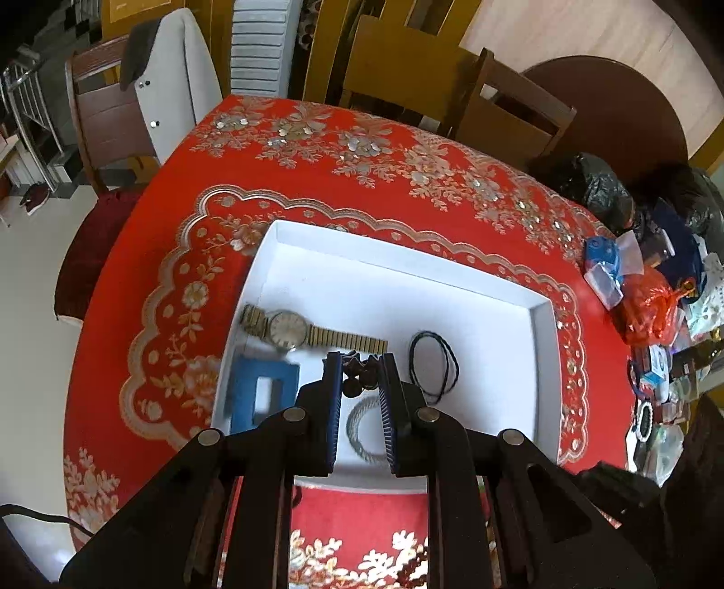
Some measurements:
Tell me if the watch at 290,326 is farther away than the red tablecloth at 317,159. no
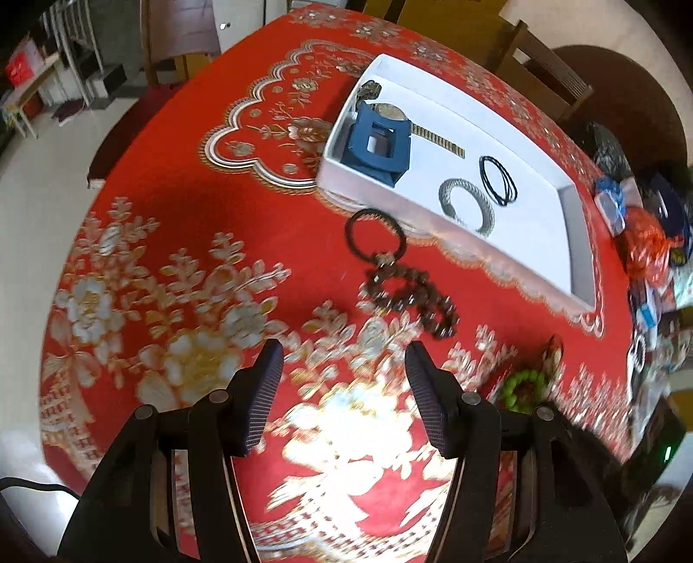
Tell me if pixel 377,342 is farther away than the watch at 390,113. no
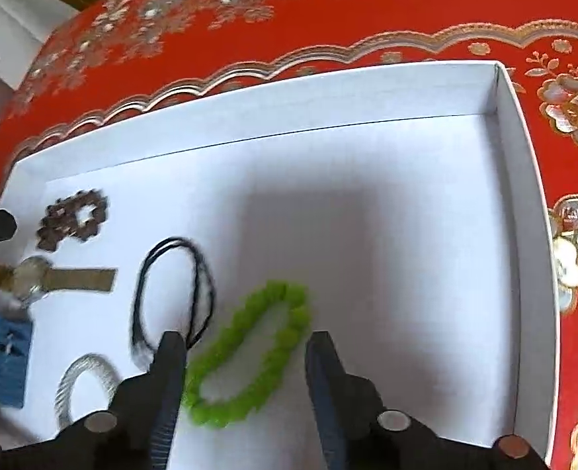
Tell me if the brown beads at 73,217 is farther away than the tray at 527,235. yes
